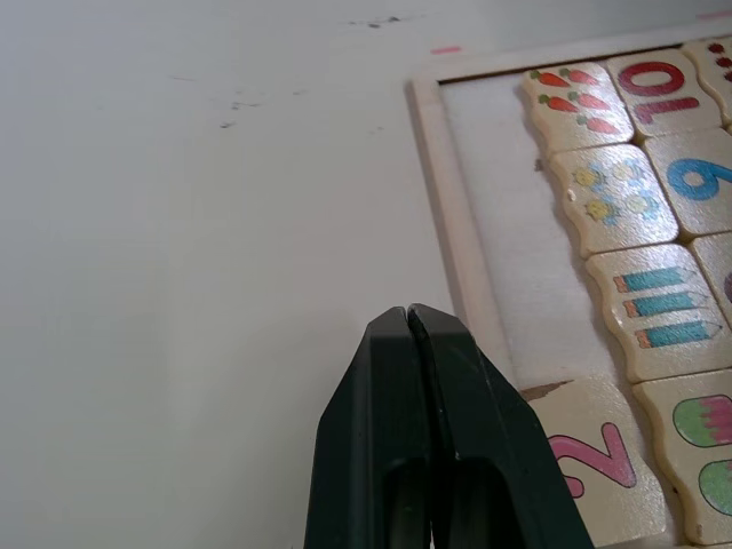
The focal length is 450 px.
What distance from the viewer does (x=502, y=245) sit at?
0.447 feet

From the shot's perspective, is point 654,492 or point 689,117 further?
point 689,117

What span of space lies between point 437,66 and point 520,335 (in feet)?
0.35

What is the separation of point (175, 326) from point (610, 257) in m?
0.13

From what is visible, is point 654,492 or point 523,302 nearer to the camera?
point 654,492

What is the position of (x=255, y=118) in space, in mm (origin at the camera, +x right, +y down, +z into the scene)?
(-42, -58, 167)

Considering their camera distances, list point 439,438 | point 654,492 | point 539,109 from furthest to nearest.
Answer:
point 539,109, point 654,492, point 439,438

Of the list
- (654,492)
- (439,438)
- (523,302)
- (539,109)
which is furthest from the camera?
(539,109)

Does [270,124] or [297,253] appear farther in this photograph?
[270,124]

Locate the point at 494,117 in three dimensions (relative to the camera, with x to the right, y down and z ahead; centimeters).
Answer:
(4.4, -5.4, 15.6)

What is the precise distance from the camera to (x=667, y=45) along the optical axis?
6.41 inches

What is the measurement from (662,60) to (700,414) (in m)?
0.12

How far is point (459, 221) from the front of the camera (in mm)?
141

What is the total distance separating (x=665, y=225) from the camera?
130 mm

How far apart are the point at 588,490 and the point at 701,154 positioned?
10.7 cm

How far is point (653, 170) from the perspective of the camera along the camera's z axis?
13.8 centimetres

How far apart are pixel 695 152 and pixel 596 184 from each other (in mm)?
34

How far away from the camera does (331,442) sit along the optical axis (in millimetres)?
64

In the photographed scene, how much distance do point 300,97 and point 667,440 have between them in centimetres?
15.7

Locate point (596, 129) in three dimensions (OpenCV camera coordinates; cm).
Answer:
(7.4, -4.7, 14.6)

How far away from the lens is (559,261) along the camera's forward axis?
0.13 m

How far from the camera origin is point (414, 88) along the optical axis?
164 mm

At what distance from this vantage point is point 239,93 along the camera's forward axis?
17.3cm
